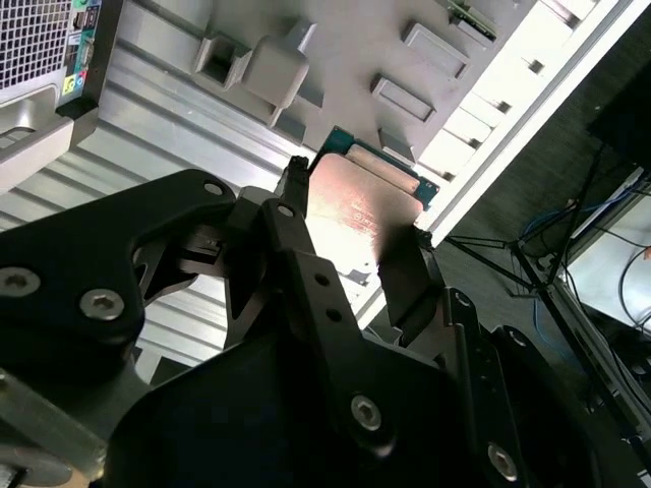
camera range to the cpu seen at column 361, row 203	0.144m
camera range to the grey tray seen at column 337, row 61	0.339m
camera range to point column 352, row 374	0.068m
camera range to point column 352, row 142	0.135m
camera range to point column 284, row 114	0.362m
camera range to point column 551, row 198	1.333m
